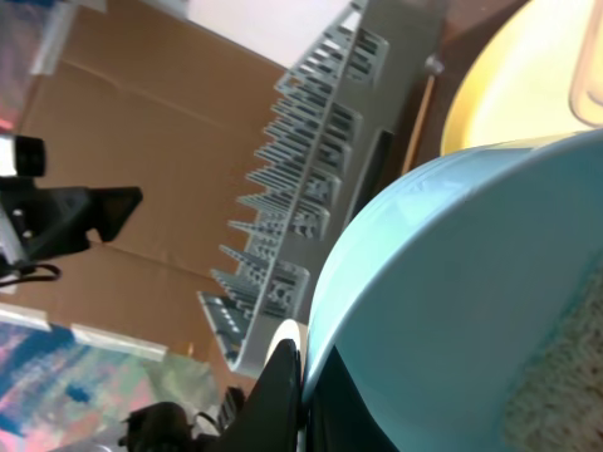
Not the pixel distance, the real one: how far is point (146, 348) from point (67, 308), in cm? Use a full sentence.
The actual distance between point (146, 348) and point (67, 308) is close to 20.9 cm.

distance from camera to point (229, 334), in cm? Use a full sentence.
From the viewpoint of this photo, point (229, 334) is 57.9 cm away.

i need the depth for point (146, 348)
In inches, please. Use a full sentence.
The distance between the lens and point (146, 348) is 40.1 in.

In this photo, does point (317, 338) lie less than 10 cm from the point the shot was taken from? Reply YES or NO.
YES

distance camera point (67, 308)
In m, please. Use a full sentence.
From the viewpoint of this photo, point (67, 308) is 0.956 m away.

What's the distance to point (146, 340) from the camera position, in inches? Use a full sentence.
The camera sees point (146, 340) at a depth of 40.0 in.

